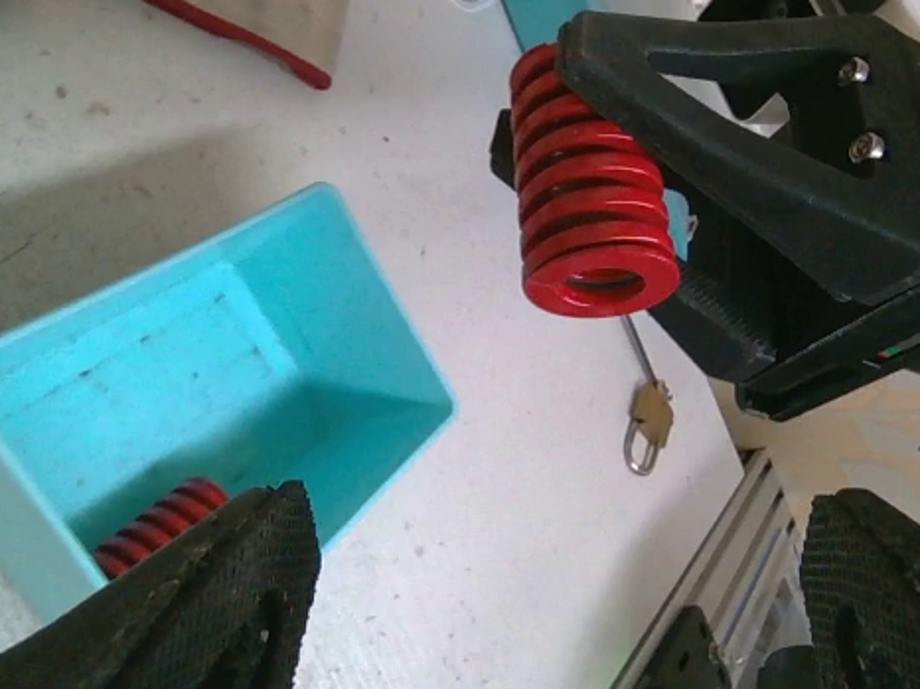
Looking at this frame, how far are the fingertips from the red coil spring at (597,247)? Don't use digits.
Forty-three millimetres.
Looking at this frame, how far are the fingertips from the small red spring at (198,498)? Don't use digits.
Two hundred thirteen millimetres.
